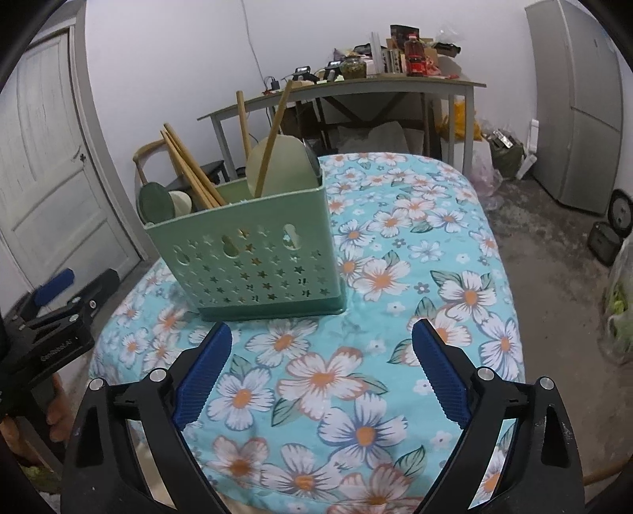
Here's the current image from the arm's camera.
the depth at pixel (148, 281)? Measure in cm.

I'd say 35.6 centimetres.

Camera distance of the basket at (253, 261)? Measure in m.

Roughly 0.218 metres from the viewpoint.

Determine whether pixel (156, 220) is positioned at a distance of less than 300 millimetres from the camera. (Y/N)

Y.

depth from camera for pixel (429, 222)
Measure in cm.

It's 33.8 centimetres away.

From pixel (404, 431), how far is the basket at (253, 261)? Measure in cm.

19.7 centimetres

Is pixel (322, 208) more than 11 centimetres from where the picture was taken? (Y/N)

Y.

